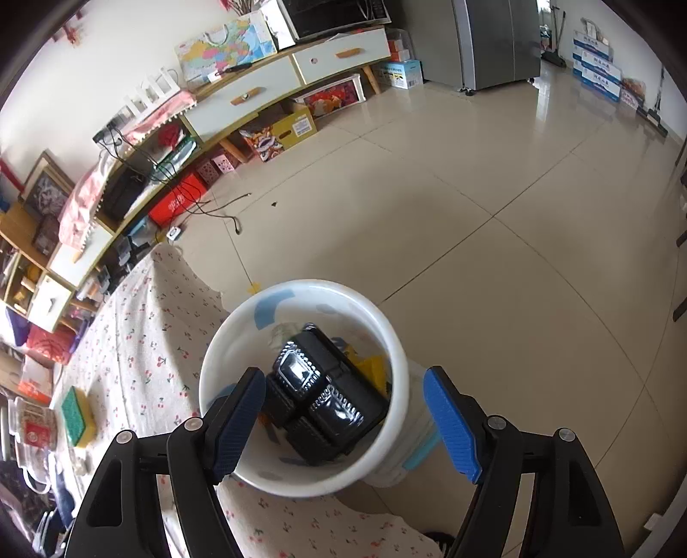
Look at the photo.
Query: Could you estimate how far the crumpled black plastic tray at <326, 399> is from the camera?
Result: 8.6 inches.
Query: distance the crumpled black plastic tray at <326, 399> and the spot at <220, 130>
Result: 41.6 inches.
Query: What's farther from the viewpoint: the bucket at <301, 292> or the spot at <433, 334>?
Result: The spot at <433, 334>.
Query: In this picture, how far from the camera is the spot at <220, 130>?
Result: 31.0 inches.
Query: Straight-line distance, the bucket at <301, 292> to the spot at <433, 334>?
Result: 13.0 inches.
Query: For this image, determine the depth of the spot at <538, 199>.
Result: 21.6 inches.
Query: Is the spot at <139, 195> nearer to the point the photo was taken from than the spot at <474, 368>?
Result: No.
